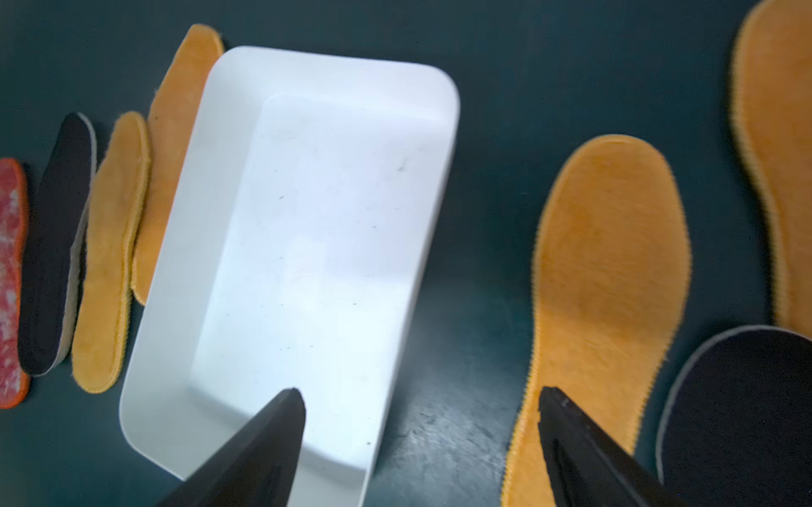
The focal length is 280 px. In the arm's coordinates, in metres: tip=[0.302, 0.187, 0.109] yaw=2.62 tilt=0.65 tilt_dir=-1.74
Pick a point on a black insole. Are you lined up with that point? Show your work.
Black insole: pixel (734, 439)
Where the gripper would land, going straight down: (456, 352)
Gap right in the image ≈ 0.145 m
Gap up in the image ≈ -0.033 m
Image right, in the arm's axes = (cos(yaw), sin(yaw)) = (cos(2.62), sin(2.62)) = (-0.867, 0.498)
Image up, in the arm's axes = (-sin(yaw), cos(yaw)) = (-0.498, -0.867)
Move = gap right × image right + gap up × image up = 0.145 × (-0.867, 0.498) + (-0.033) × (-0.498, -0.867) = (-0.109, 0.101) m
New position = tip + move = (0.302, 0.187) + (-0.109, 0.101) = (0.193, 0.288) m
Distance to move = √((-0.109)² + 0.101²) = 0.149 m
Lined up (within 0.02 m)? 0.149 ≥ 0.02, so no
